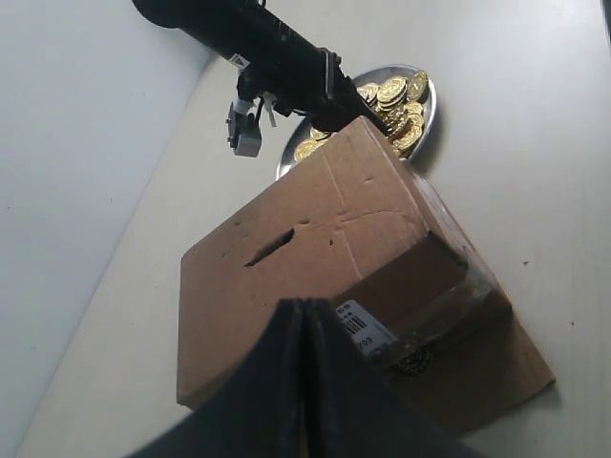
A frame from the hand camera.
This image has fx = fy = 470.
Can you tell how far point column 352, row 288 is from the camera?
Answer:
Roughly 249 mm.
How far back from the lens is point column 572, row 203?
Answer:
It's about 309 mm away.
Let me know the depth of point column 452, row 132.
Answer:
Depth: 415 mm.
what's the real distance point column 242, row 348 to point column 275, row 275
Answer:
Roughly 47 mm.
